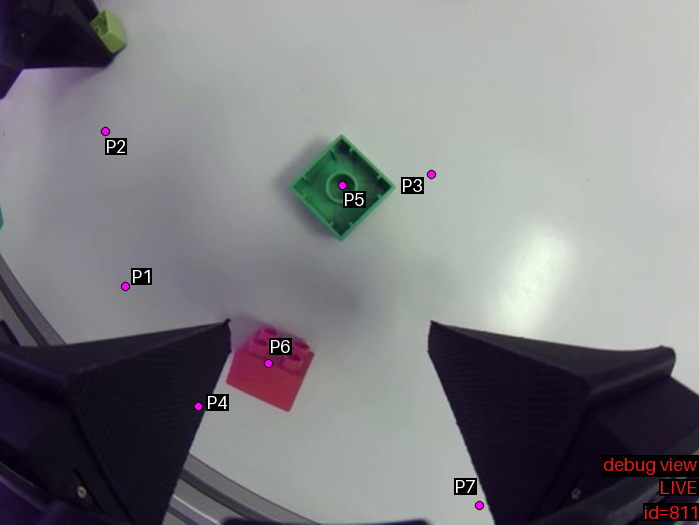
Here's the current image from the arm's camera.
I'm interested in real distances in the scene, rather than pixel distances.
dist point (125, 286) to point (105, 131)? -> 102 millimetres or so.
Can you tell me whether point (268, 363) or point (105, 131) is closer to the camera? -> Point (268, 363) is in front.
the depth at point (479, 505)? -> Around 168 millimetres.
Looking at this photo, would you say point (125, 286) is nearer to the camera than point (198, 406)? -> No.
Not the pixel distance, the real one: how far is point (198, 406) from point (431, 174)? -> About 136 millimetres.
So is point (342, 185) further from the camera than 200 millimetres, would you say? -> No.
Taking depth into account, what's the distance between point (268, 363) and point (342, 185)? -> I get 83 millimetres.
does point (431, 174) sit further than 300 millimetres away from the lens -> No.
